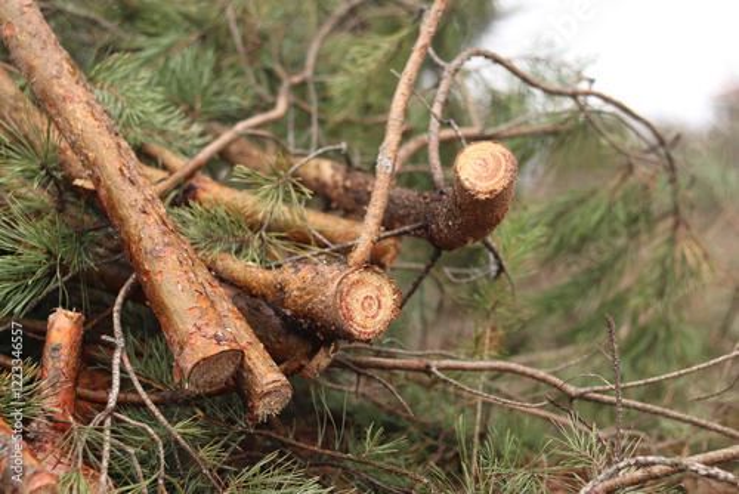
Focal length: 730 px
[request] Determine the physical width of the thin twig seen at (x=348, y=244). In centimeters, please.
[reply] 0.4 cm
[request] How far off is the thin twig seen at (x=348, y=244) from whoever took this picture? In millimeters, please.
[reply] 628 mm
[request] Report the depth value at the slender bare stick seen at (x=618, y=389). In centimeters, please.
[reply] 56.4 cm
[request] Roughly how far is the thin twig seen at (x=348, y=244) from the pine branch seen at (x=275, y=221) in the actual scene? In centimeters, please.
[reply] 12.4 cm
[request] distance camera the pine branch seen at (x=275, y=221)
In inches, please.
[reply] 28.5 in
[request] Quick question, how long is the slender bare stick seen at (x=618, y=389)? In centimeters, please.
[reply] 10.9 cm
